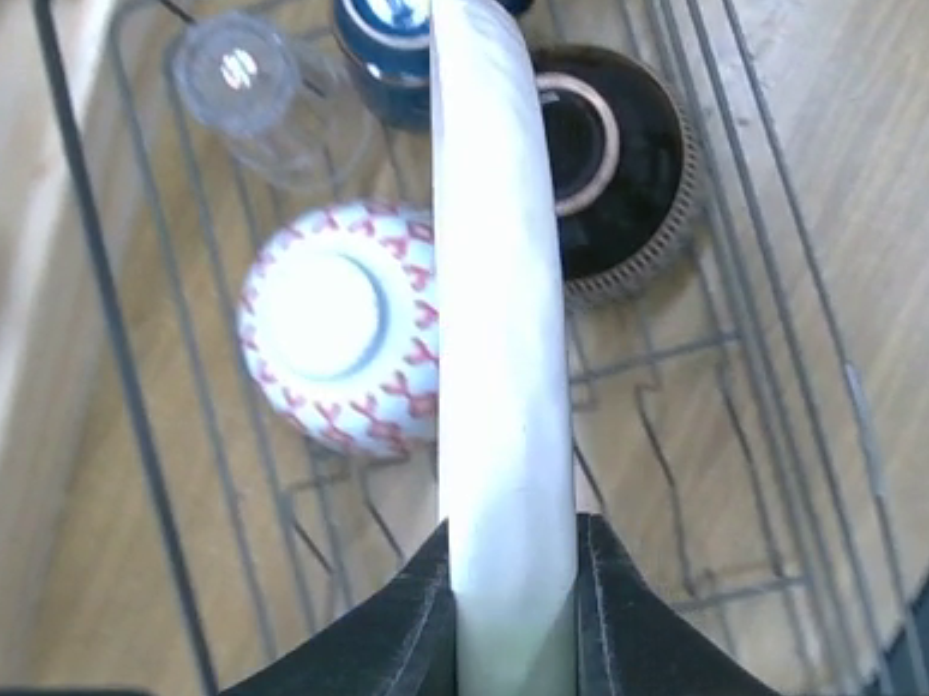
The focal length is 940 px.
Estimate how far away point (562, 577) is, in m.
0.111
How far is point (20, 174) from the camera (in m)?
0.486
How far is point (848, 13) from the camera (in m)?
0.420
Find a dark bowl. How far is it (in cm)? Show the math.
Position in the image: (620, 135)
Edge pixels: (606, 48), (641, 288)
Span in pixels = sqrt((641 - 606)^2 + (288 - 48)^2) = 243 px
Physical span ≈ 9.7 cm
Distance from the camera = focal length * physical span / span in pixels = 940 * 9.7 / 243 = 37.5 cm
